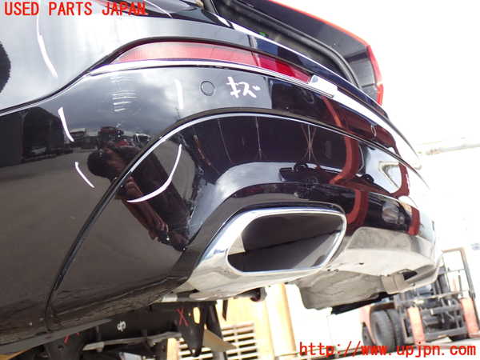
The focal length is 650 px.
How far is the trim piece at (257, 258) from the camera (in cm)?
95.5
